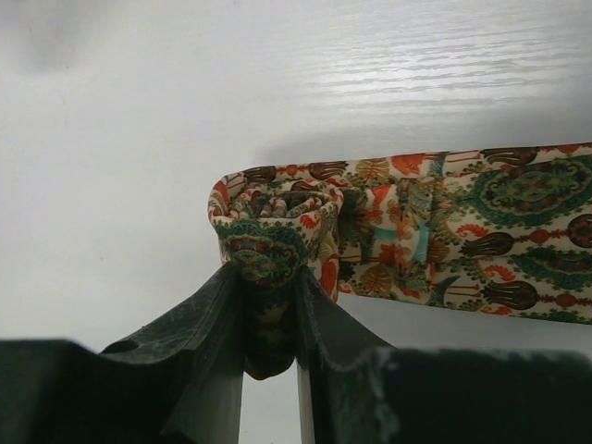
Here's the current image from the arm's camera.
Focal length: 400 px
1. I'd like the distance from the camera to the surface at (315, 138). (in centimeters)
18.7 centimeters or so.
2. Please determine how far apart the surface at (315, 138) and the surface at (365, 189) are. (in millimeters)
35 millimeters
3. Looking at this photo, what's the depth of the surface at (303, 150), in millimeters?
Close to 191 millimeters.
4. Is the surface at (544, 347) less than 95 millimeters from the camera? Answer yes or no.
no
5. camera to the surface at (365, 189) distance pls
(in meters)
That's 0.173 meters.
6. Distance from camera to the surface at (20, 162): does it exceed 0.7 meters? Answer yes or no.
no
